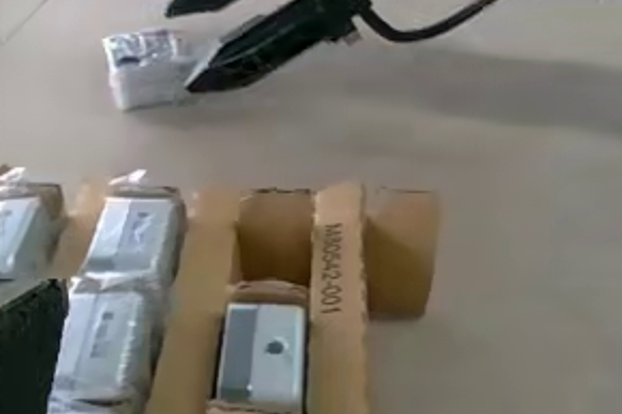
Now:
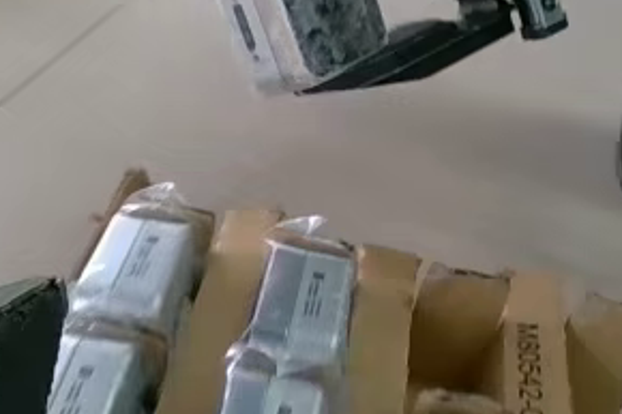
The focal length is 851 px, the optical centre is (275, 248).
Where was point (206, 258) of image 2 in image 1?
[61, 220]
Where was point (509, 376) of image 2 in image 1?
[316, 266]
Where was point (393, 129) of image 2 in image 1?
[245, 97]
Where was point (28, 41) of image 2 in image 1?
out of view
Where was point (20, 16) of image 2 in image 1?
out of view
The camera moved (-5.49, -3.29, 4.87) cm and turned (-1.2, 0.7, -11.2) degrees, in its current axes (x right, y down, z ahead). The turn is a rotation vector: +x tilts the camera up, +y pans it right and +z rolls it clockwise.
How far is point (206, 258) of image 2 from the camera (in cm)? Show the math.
In image 1: (61, 220)
Lens distortion: small
Corrected for the turn = (61, 220) rotated by (1.2, -0.7, 11.2) degrees = (61, 160)
Disparity in x = 61 - 206 = -145 px
Pixels from centre = 61 - 275 = -214 px
Depth = (focal length * move right - pixels from centre * move ahead) / disparity = (851 * (-5.49) - (-214) * 4.87) / (-145) = (-4671.99 - (-1042.18)) / (-145) = -3629.81 / (-145) = 25.0 cm
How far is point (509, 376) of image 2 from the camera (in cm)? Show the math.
In image 1: (316, 266)
Lens distortion: small
Corrected for the turn = (316, 266) rotated by (1.2, -0.7, 11.2) degrees = (303, 255)
Disparity in x = 303 - 509 = -206 px
Pixels from centre = 303 - 275 = 28 px
Depth = (focal length * move right - pixels from centre * move ahead) / disparity = (851 * (-5.49) - 28 * 4.87) / (-206) = (-4671.99 - 136.36) / (-206) = -4808.35 / (-206) = 23.3 cm
